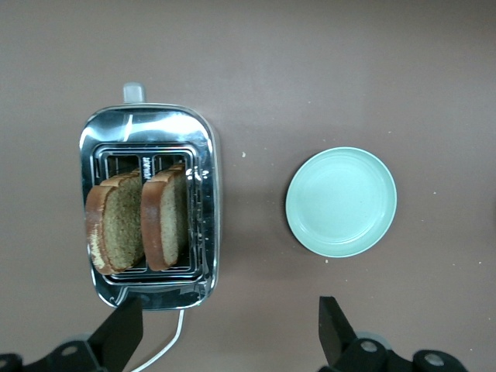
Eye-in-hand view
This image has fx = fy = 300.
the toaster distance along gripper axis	176 mm
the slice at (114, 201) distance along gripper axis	157 mm
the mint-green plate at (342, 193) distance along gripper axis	381 mm
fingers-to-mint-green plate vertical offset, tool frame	22 mm up
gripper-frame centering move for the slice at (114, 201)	135 mm left, then 36 mm up
